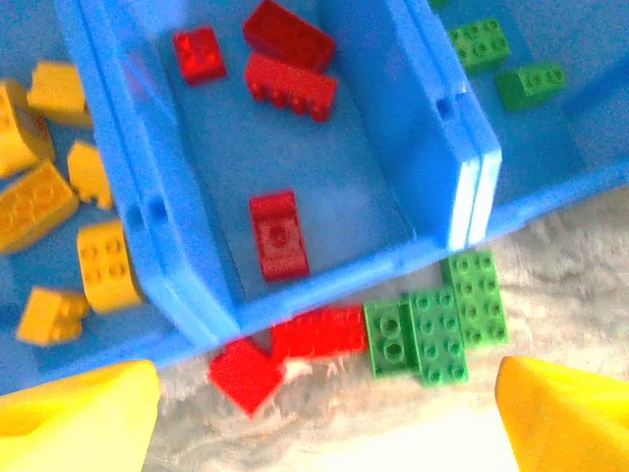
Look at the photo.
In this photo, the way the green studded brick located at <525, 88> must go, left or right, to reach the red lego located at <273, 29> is left.
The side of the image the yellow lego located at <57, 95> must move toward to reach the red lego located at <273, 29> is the right.
